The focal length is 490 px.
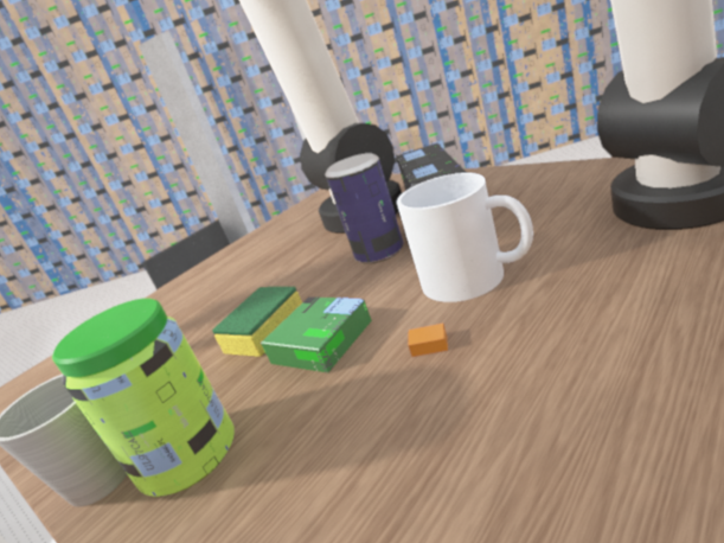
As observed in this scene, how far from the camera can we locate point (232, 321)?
0.51 m

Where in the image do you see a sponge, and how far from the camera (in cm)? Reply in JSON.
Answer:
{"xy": [256, 320], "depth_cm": 49.9}

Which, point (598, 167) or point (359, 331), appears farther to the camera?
point (598, 167)

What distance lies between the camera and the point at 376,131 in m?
0.69

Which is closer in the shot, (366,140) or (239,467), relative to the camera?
(239,467)

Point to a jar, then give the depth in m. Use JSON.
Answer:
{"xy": [146, 395], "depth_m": 0.328}

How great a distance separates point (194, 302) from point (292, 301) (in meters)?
0.21

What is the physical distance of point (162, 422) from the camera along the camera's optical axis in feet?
1.11

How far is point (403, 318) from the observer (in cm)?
48.1

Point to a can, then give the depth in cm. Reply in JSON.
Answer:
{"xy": [365, 208], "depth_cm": 57.5}

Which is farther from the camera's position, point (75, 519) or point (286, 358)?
point (286, 358)

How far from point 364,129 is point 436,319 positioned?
1.100 ft

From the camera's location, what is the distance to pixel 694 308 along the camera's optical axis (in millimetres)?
369

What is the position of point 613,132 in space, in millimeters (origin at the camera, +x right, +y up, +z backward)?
(247, 137, -485)

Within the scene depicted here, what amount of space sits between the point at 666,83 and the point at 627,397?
0.934 feet

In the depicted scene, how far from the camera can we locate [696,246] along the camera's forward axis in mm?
438

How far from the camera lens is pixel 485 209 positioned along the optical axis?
0.45 meters

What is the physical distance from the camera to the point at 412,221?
45.6cm

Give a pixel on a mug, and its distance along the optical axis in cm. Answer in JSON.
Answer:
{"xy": [459, 236], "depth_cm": 44.7}

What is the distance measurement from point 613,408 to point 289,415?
0.24 meters

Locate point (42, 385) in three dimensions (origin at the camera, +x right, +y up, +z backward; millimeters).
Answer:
(-258, -92, -399)
